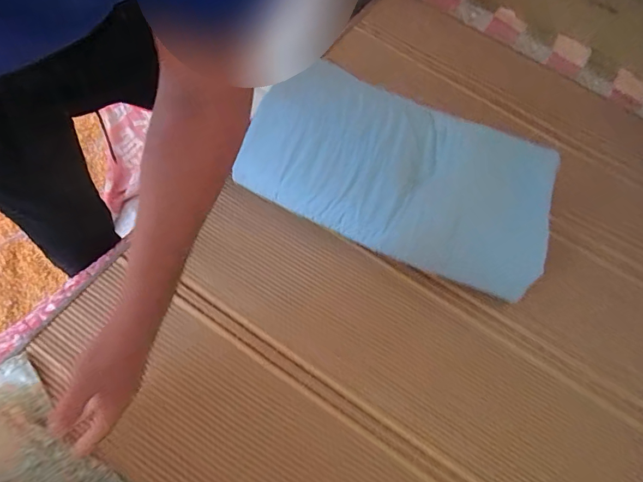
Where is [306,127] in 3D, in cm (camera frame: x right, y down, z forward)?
(-2.5, -20.3, 71.8)

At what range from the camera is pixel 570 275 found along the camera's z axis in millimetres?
768

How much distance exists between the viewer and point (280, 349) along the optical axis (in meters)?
0.69

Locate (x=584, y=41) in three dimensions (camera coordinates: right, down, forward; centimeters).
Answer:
(65.7, -49.8, 96.5)

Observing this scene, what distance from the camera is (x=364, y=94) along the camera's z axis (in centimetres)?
76.6

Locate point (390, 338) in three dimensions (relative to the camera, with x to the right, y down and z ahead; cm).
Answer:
(12.5, 17.4, 72.2)

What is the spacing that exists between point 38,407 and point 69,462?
0.335 feet

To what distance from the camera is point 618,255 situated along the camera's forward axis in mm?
784

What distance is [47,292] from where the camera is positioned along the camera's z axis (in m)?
1.12

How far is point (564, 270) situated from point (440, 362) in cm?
31.3

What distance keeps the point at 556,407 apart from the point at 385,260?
14.70 inches

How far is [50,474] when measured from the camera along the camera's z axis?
0.54 metres

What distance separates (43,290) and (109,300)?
577 mm

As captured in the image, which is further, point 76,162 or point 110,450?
point 76,162

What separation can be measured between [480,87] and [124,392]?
95.7cm

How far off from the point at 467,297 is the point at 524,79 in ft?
2.09

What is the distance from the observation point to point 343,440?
0.64m

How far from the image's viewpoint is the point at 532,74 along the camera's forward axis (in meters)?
0.98

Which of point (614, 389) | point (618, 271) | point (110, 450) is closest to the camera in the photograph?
point (110, 450)

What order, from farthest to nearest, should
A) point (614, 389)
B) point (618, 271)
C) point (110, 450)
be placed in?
point (618, 271) > point (614, 389) > point (110, 450)

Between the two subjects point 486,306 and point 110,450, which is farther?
point 486,306

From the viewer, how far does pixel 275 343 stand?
69.4cm
